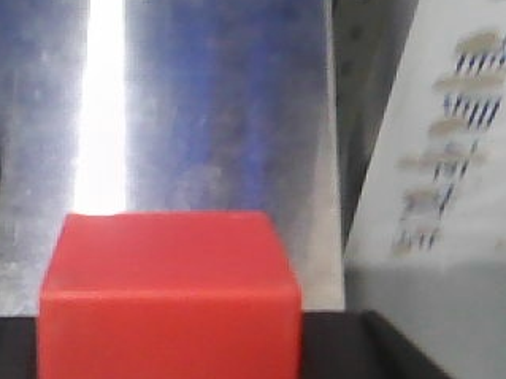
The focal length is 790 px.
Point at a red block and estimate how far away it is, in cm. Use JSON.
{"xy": [170, 317], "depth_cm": 9.8}
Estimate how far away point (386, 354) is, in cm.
10.0
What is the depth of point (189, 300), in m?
0.098
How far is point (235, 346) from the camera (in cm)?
10.0
